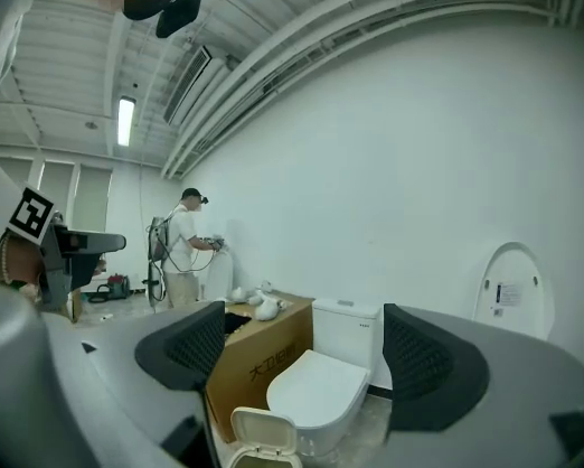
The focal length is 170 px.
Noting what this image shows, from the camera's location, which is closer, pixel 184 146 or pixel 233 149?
pixel 233 149

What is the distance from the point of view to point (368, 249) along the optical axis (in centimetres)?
92.5

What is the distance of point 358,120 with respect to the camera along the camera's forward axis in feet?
3.071

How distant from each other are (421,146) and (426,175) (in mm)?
172

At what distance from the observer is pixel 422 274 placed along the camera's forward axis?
73.6 centimetres

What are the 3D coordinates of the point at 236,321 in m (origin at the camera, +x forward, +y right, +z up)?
(0.840, -0.297, -0.472)

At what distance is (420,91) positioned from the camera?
667mm

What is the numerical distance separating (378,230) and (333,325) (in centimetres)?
57.1

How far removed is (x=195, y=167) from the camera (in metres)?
2.825

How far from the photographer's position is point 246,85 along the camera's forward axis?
1229 millimetres

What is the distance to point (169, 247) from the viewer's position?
141.2 centimetres

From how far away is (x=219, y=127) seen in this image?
6.354 feet

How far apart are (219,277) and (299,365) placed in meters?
1.161

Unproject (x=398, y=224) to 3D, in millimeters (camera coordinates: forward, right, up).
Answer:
(817, 574, 46)

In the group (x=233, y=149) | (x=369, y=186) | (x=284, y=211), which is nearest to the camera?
(x=369, y=186)

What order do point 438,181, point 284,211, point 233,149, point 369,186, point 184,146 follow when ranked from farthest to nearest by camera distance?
point 184,146 → point 233,149 → point 284,211 → point 369,186 → point 438,181

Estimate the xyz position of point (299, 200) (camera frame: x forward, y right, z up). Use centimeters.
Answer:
(125.2, 5.4, 24.7)

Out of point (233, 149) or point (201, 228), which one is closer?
point (233, 149)

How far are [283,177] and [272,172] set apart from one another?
6.12 inches

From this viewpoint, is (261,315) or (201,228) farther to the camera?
(201,228)

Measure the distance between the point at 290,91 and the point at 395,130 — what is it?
1132mm

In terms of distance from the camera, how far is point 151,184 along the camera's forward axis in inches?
115.95

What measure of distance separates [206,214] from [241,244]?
1.034 metres
